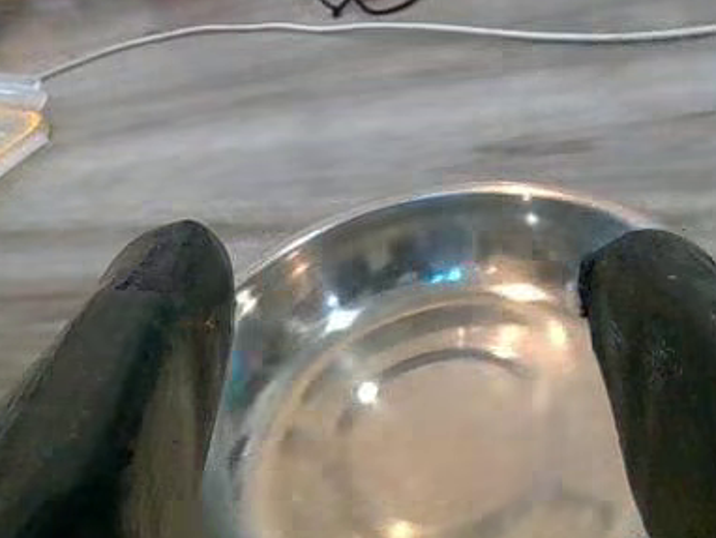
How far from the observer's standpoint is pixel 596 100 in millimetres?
282

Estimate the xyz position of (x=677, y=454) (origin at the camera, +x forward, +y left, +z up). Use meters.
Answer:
(0.079, -0.033, -0.019)

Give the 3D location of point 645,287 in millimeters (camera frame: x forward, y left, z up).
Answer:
(87, -33, -2)

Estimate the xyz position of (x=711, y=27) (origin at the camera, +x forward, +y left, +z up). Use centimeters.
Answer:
(29.1, -13.7, 9.4)

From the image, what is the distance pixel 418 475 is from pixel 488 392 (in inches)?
1.09

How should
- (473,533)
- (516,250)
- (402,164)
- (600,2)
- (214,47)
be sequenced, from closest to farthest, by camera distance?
(473,533), (516,250), (402,164), (600,2), (214,47)

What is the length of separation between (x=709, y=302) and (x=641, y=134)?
197 mm

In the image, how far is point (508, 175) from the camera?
0.859ft

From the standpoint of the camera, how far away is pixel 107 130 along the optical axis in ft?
1.323

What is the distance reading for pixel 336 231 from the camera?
226 mm

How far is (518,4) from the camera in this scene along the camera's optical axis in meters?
0.368

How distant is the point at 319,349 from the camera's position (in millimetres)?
222

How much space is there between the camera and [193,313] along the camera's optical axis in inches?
3.32

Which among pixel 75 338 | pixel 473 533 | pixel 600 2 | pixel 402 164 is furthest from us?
pixel 600 2

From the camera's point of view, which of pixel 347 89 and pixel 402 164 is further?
pixel 347 89

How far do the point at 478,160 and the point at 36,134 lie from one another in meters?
0.262

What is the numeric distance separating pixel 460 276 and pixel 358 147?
10.5cm

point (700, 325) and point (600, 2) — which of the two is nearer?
point (700, 325)

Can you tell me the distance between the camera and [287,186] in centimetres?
30.2

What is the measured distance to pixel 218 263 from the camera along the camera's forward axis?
99 millimetres

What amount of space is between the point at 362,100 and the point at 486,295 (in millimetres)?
153

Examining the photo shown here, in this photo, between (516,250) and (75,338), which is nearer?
(75,338)
